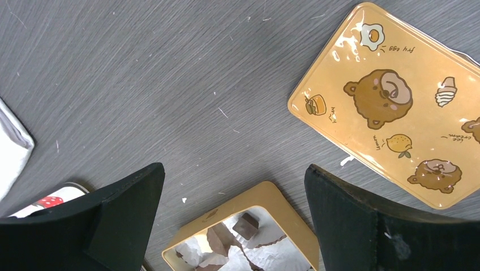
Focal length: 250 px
What's the z-distance of the chocolate at (245, 227) from the camera?
(A) 516 mm
(B) 117 mm
(C) 192 mm
(D) 314 mm
-> D
the depth at the golden bear-print lid?
(A) 219 mm
(B) 314 mm
(C) 451 mm
-> A
the chocolate at (245, 227) how wide
-> 27 mm
